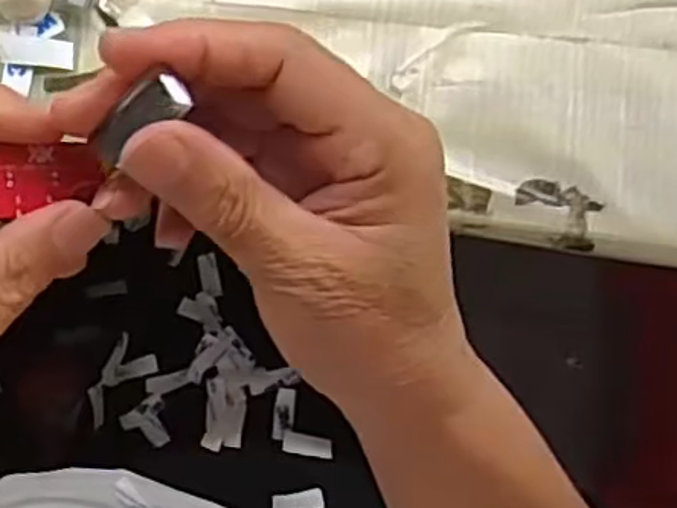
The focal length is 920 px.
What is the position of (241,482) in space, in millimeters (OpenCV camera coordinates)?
(-50, 117, 471)

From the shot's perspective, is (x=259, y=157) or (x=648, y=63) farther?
(x=648, y=63)

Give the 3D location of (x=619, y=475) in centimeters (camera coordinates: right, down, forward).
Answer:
(33.8, 27.1, 120.1)

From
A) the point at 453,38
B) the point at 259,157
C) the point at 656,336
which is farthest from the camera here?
the point at 656,336

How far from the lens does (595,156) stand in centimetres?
38.4

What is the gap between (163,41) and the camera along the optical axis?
0.722 ft

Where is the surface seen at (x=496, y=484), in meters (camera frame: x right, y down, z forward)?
(0.046, 0.069, 0.287)

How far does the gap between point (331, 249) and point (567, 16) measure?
197mm

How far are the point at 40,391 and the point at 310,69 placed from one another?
0.420 meters

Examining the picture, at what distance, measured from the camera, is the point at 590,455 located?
1.221 m

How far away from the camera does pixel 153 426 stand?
0.478m

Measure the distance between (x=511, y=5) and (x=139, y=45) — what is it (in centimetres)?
20.3

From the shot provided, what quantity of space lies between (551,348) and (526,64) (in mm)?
877

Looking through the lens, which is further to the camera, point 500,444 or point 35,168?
point 500,444

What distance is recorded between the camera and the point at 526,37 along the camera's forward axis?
1.247 feet

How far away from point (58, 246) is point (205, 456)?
259mm

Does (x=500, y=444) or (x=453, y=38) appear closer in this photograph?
(x=500, y=444)

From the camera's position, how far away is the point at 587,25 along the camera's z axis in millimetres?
392

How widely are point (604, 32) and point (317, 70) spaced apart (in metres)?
0.201

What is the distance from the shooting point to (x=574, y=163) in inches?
14.99

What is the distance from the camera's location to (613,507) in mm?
1216

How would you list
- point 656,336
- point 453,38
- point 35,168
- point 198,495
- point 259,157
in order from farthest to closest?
1. point 656,336
2. point 198,495
3. point 453,38
4. point 259,157
5. point 35,168

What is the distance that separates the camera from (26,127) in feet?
0.759
